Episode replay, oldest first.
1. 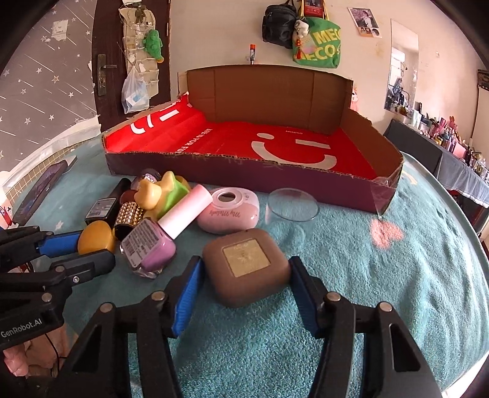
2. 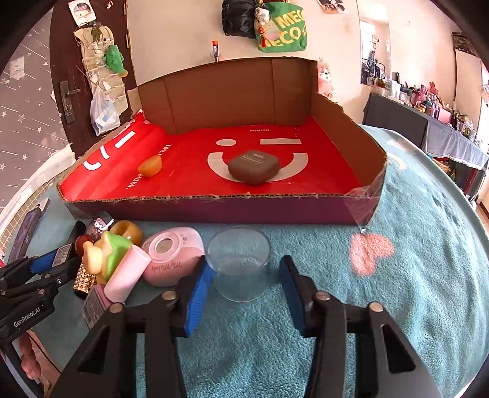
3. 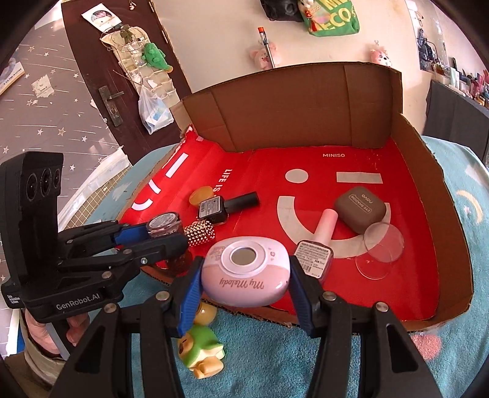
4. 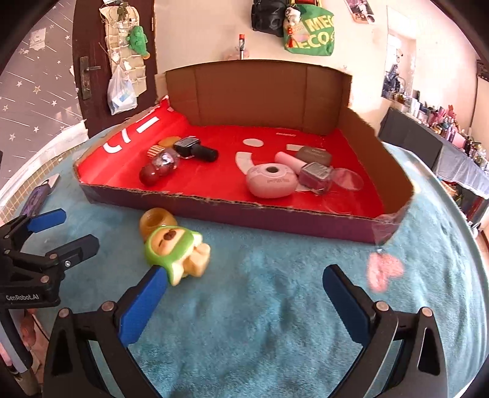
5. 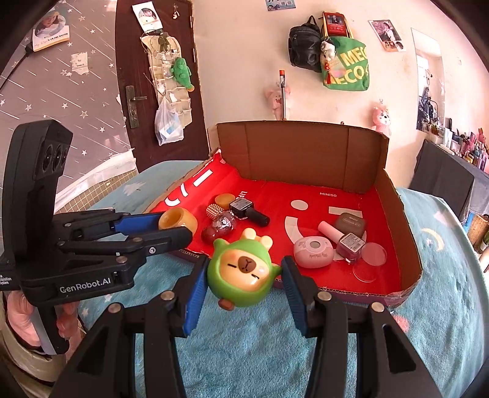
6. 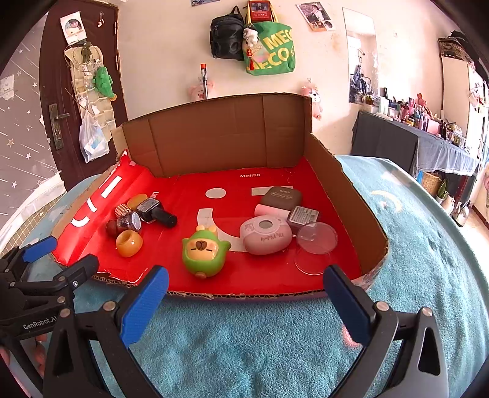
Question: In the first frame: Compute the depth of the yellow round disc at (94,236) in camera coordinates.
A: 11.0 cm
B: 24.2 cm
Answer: A

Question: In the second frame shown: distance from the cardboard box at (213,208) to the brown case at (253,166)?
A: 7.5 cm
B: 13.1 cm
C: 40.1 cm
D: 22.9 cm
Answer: A

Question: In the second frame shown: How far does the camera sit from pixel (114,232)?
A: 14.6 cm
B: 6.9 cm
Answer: A

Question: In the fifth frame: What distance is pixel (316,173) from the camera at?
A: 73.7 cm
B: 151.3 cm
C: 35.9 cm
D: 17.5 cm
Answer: C

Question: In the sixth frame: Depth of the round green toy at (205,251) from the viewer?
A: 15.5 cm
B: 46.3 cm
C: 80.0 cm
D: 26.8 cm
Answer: A

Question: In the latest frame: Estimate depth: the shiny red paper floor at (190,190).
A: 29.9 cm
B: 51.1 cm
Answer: A

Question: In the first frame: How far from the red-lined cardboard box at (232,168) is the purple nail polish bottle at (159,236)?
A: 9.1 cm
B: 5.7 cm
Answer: A

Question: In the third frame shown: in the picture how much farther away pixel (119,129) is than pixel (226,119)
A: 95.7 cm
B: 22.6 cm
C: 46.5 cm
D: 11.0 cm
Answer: C

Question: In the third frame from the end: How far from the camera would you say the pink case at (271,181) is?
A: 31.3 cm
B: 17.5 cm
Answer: B

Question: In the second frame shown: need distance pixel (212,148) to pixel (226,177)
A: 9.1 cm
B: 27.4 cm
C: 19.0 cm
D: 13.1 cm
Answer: A

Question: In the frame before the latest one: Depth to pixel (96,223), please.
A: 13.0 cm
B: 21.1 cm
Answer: A

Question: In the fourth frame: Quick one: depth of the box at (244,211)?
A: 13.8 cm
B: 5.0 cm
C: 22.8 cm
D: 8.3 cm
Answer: A

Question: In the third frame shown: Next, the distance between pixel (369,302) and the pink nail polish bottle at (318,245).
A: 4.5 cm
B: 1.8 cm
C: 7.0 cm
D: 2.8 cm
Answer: C

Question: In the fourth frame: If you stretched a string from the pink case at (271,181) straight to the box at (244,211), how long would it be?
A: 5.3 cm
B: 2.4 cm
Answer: A

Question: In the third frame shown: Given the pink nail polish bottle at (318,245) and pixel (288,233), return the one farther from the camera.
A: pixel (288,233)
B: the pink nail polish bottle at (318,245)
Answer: A

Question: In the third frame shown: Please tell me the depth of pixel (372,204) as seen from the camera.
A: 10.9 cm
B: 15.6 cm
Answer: B

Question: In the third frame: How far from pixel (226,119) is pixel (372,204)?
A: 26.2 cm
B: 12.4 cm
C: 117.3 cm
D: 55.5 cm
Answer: A

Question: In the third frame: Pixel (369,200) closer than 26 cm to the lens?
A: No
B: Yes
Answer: B

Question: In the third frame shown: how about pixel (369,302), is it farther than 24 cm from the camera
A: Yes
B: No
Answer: B

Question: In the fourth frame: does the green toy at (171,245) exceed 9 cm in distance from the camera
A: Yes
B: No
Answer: A

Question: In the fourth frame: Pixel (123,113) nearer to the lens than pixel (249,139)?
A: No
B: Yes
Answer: A

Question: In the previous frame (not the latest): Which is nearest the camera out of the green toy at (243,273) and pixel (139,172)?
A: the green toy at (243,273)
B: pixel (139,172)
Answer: A

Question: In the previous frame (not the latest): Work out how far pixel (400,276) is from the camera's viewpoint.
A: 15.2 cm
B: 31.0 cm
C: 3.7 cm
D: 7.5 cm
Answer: A

